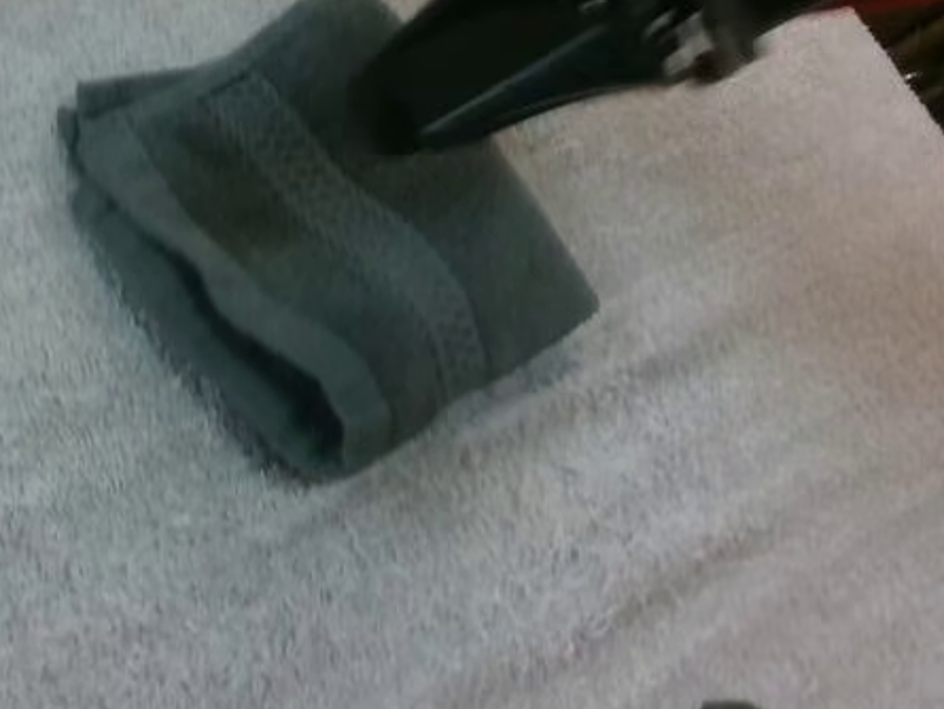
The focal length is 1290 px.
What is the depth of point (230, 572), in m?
0.351
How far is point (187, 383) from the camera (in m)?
0.367
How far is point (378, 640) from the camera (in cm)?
36.1
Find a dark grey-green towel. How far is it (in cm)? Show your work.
Position in the image: (346, 287)
Opposite edges: (207, 63), (438, 412)
Apparent span = sqrt((438 - 207)**2 + (412 - 63)**2) = 419 px
Physical span ~ 12.8 cm
Distance from the camera = focal length * physical span / apparent span = 1290 * 12.8 / 419 = 39.4 cm
